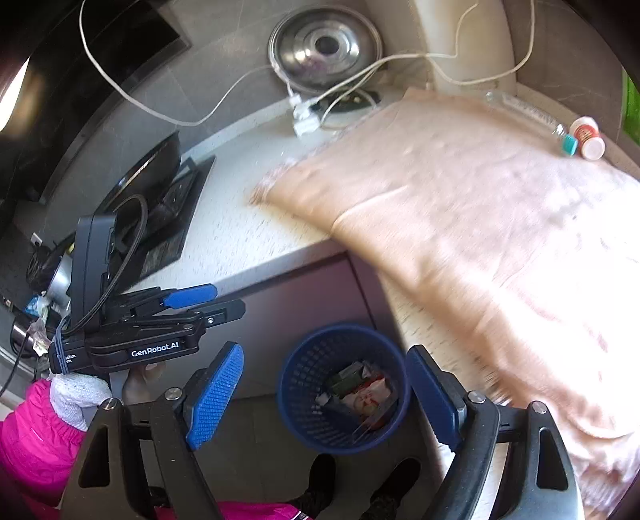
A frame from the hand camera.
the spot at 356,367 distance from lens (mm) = 596
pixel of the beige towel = 460,208
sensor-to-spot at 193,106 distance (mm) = 521
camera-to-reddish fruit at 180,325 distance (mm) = not in frame
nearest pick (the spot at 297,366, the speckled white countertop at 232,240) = speckled white countertop at 232,240
